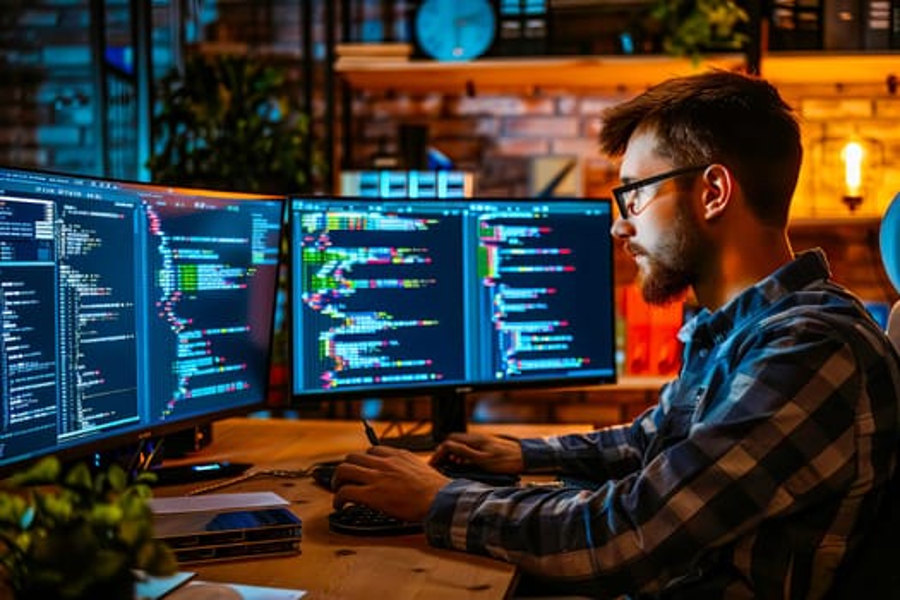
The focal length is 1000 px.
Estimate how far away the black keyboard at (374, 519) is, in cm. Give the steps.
Endpoints: (328, 517), (420, 525)
Actual size ≈ 12.4 cm
Size in pixels = √((420 - 328)² + (525 - 517)²) = 92 px
Depth = focal length · actual size / size in pixels = 1000 · 12.4 / 92 = 134.8 cm
